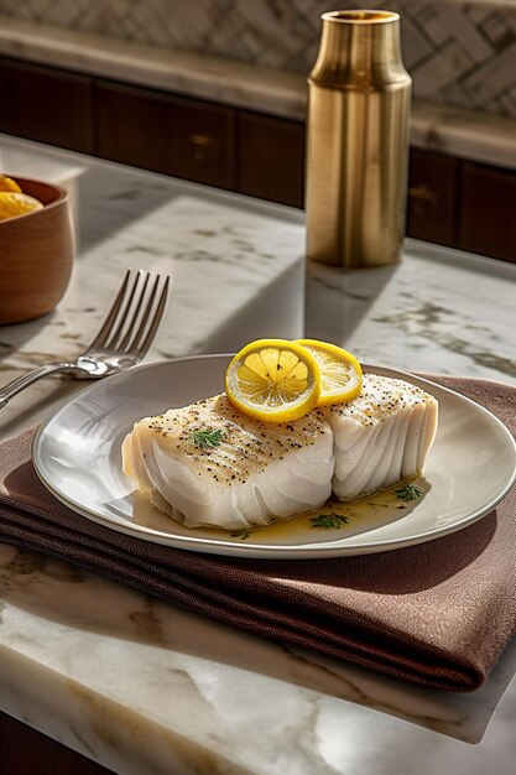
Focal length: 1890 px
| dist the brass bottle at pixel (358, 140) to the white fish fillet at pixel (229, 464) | 42 centimeters |
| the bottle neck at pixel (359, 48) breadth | 6 centimeters |
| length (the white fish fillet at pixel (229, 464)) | 11 centimeters |
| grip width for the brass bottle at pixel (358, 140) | 7 centimeters |
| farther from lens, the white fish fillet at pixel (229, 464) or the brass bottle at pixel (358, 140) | the brass bottle |
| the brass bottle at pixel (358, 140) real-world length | 18 centimeters |
